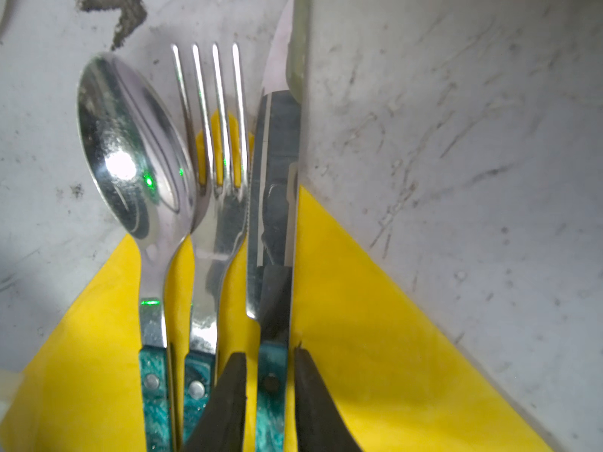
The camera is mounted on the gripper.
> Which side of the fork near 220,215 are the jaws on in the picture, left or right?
Right.
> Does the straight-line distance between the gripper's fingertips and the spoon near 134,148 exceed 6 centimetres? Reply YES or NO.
YES.
